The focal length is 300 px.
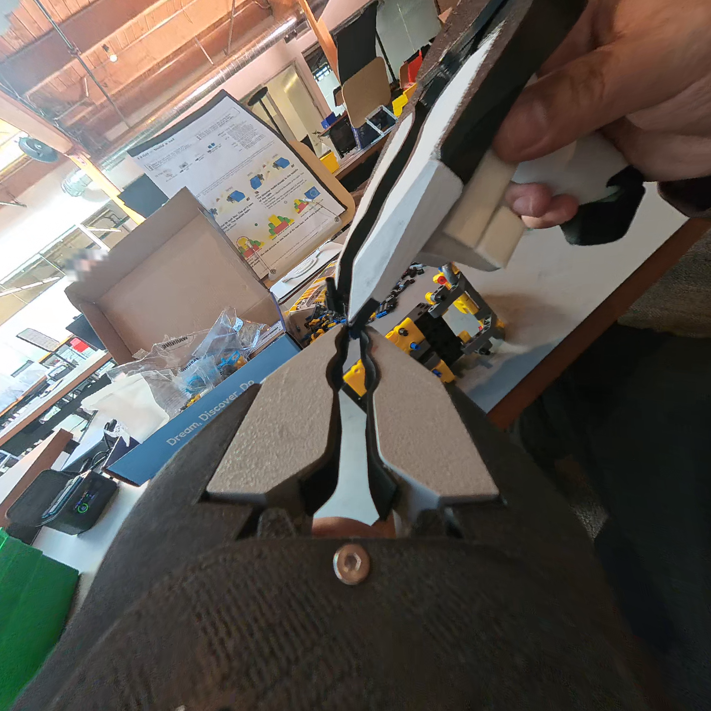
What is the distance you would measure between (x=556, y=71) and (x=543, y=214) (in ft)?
0.183

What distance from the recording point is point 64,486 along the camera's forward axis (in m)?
0.469

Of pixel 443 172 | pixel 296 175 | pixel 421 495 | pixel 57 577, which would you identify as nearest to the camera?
pixel 421 495

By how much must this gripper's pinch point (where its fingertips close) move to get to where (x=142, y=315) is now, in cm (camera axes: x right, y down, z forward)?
(-44.6, -6.9, 47.2)

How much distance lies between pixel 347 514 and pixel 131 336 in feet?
2.057

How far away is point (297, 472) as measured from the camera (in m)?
0.068

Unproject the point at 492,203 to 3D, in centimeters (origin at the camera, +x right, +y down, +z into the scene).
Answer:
(5.3, -5.9, 11.6)

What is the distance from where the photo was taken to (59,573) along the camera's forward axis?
1.157ft

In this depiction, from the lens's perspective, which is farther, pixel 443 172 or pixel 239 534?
pixel 443 172

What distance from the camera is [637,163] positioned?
0.140 metres

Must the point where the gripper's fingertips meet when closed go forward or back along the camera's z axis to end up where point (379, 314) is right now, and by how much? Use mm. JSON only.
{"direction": "forward", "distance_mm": 266}

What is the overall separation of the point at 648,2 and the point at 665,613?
0.320 meters

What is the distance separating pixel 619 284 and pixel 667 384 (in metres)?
0.100

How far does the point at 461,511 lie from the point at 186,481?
0.196ft

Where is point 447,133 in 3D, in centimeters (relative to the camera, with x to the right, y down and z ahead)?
(2.9, -6.9, 9.2)

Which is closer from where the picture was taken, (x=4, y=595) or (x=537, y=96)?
(x=537, y=96)

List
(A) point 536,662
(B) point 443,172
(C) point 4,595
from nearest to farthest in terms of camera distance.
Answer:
(A) point 536,662 → (B) point 443,172 → (C) point 4,595

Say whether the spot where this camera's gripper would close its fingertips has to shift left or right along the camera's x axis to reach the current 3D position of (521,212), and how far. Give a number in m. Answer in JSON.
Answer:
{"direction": "right", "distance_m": 0.081}

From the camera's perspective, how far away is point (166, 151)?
0.700 metres

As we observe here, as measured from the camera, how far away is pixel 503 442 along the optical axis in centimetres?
7.6

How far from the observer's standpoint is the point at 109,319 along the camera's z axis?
24.72 inches

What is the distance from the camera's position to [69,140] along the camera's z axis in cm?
441.3

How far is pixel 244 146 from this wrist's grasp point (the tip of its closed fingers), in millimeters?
764

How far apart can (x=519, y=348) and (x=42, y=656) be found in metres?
0.535

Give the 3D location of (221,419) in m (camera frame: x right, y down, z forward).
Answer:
(-0.037, 0.018, 0.082)

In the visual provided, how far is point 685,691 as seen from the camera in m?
0.172

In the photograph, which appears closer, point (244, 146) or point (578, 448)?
point (578, 448)
